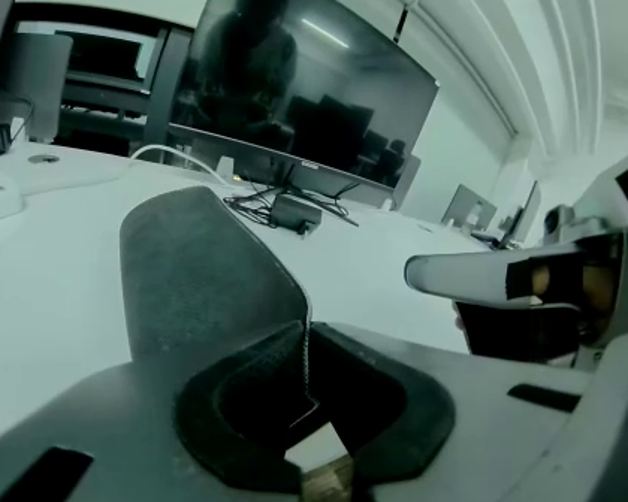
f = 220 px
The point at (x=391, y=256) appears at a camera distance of 47.8 centimetres.
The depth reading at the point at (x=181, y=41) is 46.6 centimetres.
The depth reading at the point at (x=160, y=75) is 50.6 centimetres.
